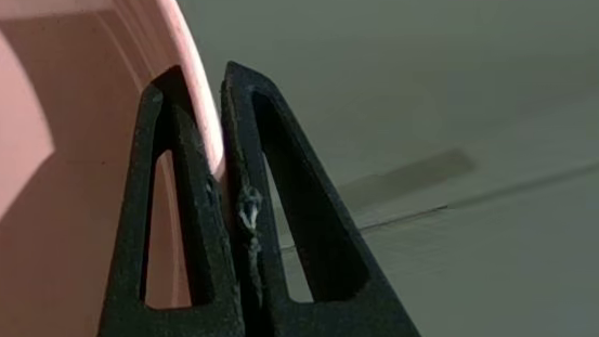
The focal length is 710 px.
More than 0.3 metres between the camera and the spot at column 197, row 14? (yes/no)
yes
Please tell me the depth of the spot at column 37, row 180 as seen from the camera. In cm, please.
17.3 centimetres, roughly.
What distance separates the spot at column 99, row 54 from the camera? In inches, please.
About 6.4 inches.
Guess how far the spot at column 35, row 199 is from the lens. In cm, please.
I'd say 17.3 centimetres.
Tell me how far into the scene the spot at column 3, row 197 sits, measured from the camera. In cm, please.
17.6 centimetres.
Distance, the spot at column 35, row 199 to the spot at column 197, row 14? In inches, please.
12.5 inches or so.
